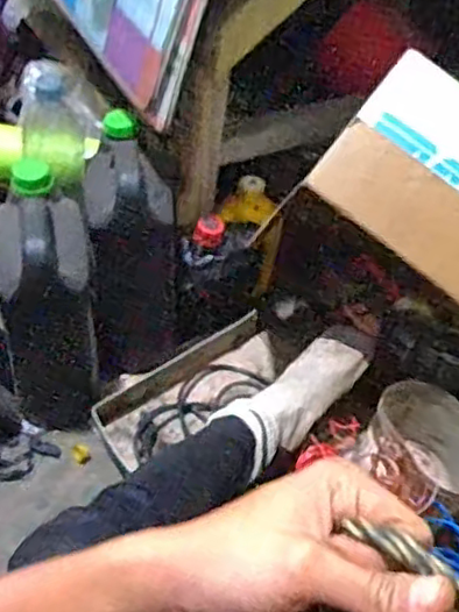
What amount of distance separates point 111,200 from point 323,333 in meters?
0.360

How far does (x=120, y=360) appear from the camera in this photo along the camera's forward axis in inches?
39.27

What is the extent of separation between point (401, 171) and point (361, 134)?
59 mm

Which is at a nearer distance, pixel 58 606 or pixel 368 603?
pixel 368 603

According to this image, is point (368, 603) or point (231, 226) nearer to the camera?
point (368, 603)

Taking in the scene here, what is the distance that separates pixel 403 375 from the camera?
0.935 meters

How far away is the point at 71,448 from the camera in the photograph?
95.7cm

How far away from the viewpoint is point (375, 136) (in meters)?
0.796

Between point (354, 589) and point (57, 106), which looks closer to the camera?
point (354, 589)

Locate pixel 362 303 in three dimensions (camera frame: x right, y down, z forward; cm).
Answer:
(18.2, -0.3, 99.6)

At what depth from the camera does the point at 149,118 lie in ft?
2.786

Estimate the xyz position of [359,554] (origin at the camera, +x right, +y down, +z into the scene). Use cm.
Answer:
(5.0, 9.6, 27.7)

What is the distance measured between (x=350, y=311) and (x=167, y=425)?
0.300 meters

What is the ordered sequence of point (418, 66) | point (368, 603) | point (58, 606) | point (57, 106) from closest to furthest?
1. point (368, 603)
2. point (58, 606)
3. point (418, 66)
4. point (57, 106)

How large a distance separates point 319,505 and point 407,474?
0.577 metres

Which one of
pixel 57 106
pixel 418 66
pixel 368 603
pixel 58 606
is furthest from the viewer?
pixel 57 106

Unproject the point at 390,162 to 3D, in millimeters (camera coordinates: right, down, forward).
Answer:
(175, -157, 798)

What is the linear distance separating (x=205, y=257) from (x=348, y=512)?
0.716m

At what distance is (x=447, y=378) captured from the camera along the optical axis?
3.080ft

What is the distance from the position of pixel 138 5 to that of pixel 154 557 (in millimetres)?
717

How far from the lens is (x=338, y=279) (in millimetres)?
1039

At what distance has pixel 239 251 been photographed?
100.5cm

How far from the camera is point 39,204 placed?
0.855 m
